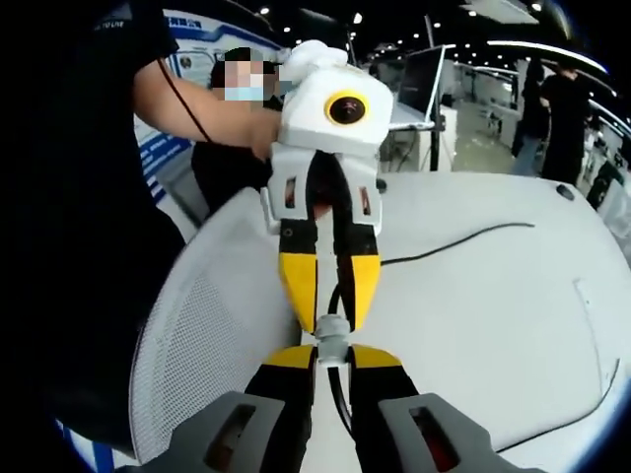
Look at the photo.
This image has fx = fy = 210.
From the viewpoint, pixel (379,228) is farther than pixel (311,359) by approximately 2.1 inches.
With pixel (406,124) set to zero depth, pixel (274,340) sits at -7.0 inches.
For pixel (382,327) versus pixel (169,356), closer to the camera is pixel (169,356).
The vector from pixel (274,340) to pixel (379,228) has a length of 8.9 inches.
